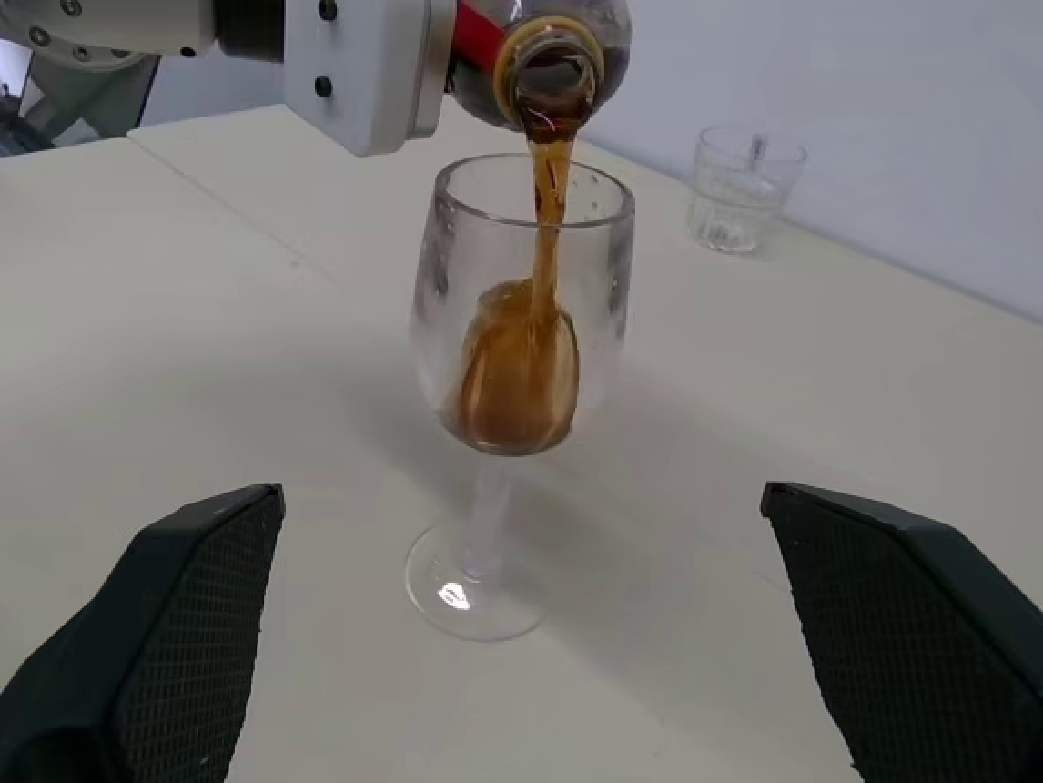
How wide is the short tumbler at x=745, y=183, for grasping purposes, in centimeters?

7.4 cm.

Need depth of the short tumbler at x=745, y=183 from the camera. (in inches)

21.8 in.

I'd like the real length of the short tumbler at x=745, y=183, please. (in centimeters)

10.4 cm.

